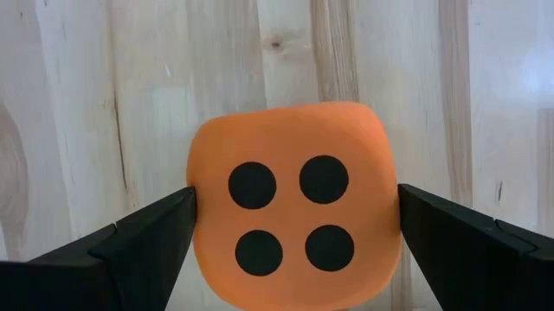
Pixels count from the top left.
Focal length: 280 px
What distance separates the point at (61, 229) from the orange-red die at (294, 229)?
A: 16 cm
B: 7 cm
A
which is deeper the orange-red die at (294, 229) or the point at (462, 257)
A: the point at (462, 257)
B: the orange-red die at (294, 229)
B
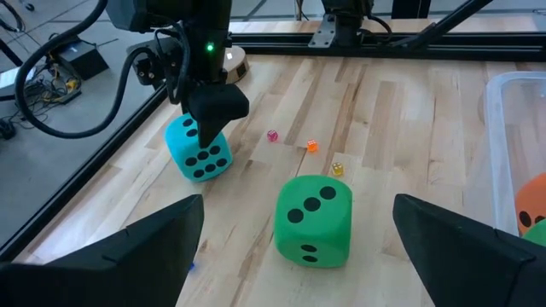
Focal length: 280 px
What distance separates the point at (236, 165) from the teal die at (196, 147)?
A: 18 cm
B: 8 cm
B
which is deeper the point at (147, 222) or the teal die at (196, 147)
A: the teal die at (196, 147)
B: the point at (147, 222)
A
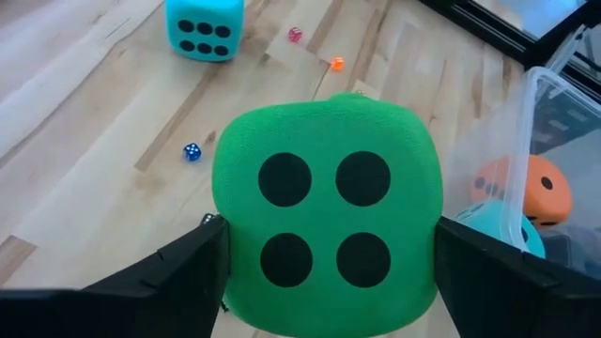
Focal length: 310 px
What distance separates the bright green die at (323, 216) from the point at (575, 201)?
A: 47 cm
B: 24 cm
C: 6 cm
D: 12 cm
A
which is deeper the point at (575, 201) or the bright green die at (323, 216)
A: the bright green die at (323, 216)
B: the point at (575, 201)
B
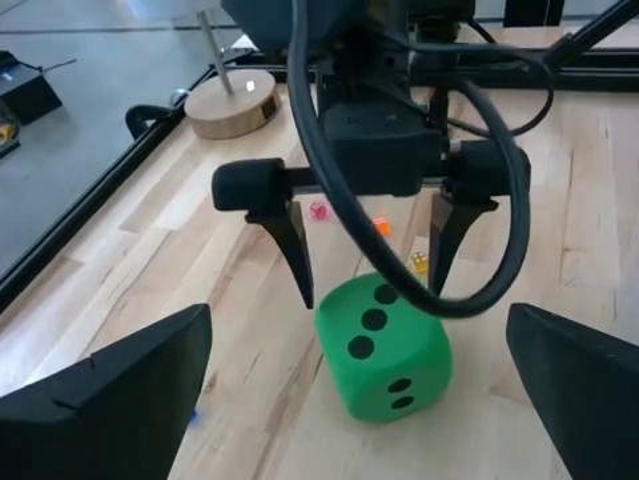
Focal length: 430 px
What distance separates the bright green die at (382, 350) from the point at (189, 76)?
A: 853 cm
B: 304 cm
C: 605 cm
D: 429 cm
B
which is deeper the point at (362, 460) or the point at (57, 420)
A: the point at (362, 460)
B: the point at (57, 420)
A
